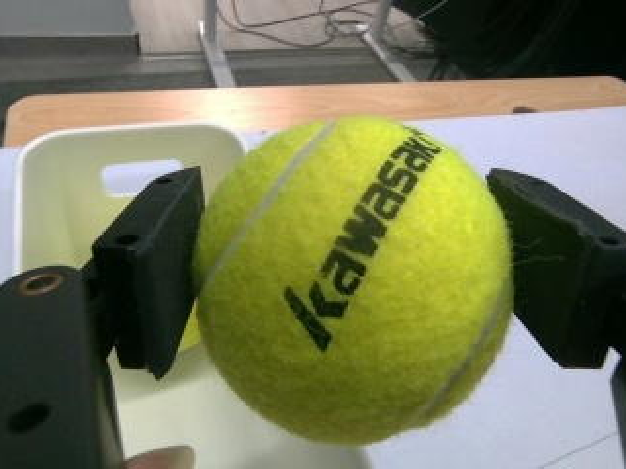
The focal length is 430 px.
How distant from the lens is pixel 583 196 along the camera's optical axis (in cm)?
39.7

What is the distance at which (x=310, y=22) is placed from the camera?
7.065ft

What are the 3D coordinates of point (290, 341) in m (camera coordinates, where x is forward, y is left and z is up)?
(0.077, 0.004, -0.019)

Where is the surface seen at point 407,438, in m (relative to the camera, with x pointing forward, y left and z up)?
(0.223, -0.050, -0.108)

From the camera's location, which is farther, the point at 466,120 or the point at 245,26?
the point at 245,26

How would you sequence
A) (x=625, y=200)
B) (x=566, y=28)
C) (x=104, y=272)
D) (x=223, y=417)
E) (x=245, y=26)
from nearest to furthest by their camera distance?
(x=104, y=272) → (x=223, y=417) → (x=625, y=200) → (x=566, y=28) → (x=245, y=26)

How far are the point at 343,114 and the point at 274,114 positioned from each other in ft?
0.25

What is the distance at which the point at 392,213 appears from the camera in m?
0.08

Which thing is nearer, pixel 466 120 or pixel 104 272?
pixel 104 272

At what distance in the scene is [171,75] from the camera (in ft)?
5.38

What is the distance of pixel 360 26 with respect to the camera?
7.251 feet

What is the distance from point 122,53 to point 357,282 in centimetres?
190.5

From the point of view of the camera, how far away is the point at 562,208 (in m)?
0.09

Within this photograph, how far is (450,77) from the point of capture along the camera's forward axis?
6.592 feet

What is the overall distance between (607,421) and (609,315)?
9.14 inches

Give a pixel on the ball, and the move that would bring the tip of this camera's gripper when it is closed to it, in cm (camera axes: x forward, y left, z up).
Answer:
(353,280), offset (-3.4, -0.1, -1.3)

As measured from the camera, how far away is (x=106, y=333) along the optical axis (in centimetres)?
7.8
